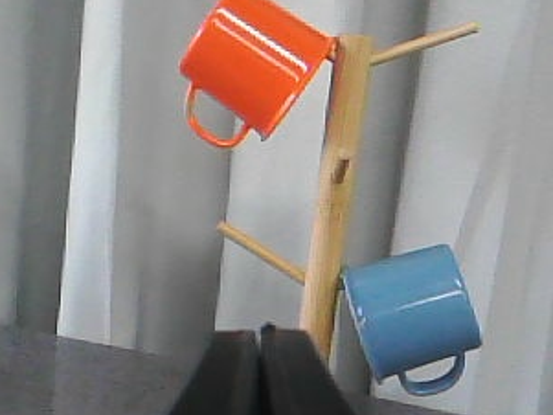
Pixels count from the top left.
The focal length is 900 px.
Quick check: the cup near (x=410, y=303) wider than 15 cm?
no
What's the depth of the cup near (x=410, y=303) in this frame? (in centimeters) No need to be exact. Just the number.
53
